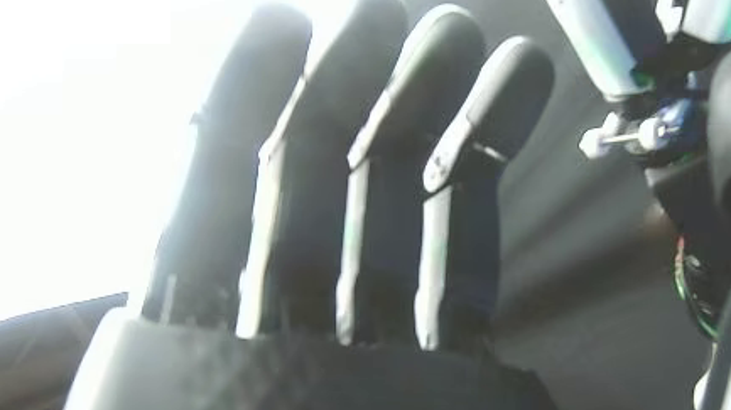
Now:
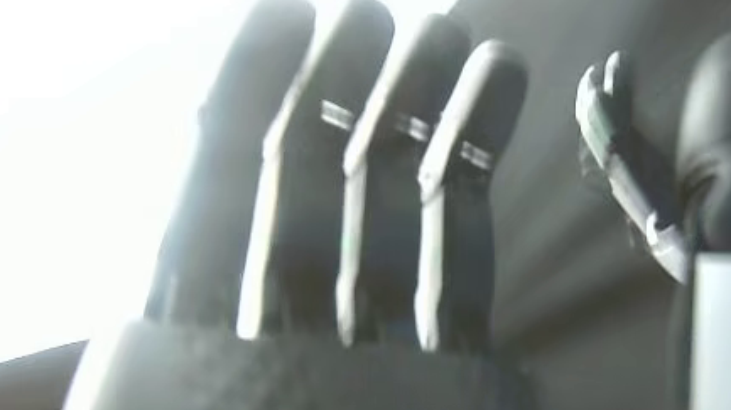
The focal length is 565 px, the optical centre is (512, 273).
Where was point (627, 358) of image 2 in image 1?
[625, 330]
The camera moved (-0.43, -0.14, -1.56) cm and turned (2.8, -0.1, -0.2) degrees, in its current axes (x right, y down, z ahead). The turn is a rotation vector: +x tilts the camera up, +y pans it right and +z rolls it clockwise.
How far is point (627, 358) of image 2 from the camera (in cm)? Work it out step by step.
In image 1: (625, 330)
Lens distortion: small
With the camera's turn undone = (625, 330) rotated by (-2.8, 0.1, 0.2) degrees = (626, 358)
Shift in x = 626 - 627 = -1 px, too small to triangulate
Depth by eye ≈ 85.2 cm
